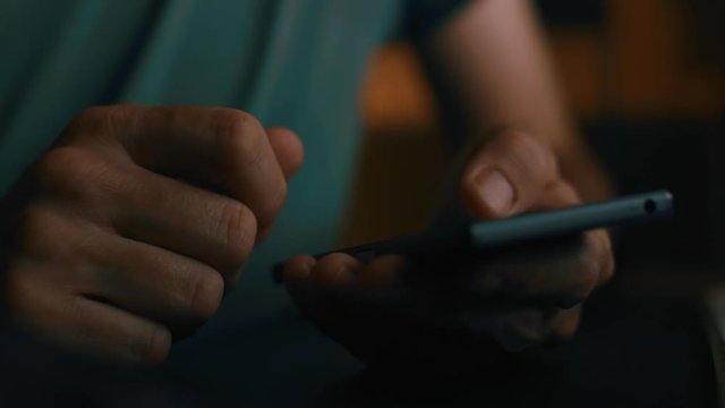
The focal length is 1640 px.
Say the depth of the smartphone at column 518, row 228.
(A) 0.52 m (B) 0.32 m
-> (A)
